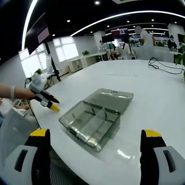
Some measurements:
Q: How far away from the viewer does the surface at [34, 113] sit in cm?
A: 40.2
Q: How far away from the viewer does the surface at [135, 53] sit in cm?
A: 145.1
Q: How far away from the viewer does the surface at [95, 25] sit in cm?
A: 396.6
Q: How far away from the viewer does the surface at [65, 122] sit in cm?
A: 26.0
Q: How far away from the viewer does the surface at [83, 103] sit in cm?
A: 30.3
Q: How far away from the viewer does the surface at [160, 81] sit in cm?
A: 34.0
